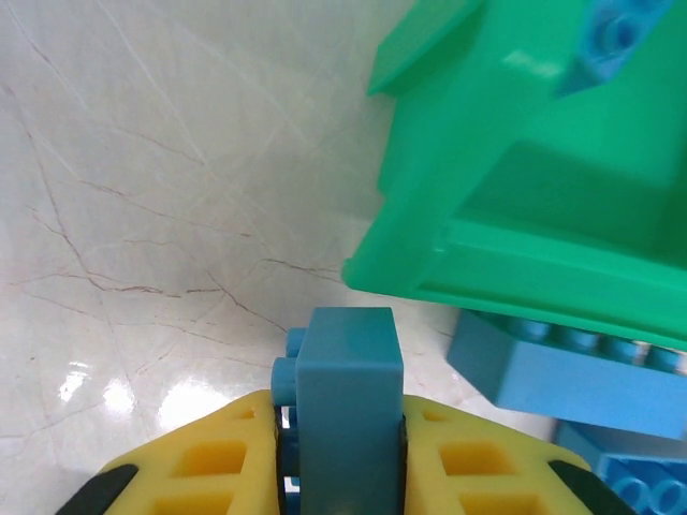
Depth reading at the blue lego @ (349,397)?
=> 7.3 cm
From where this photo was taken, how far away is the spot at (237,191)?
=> 12.0 cm
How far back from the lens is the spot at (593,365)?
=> 11.3 cm
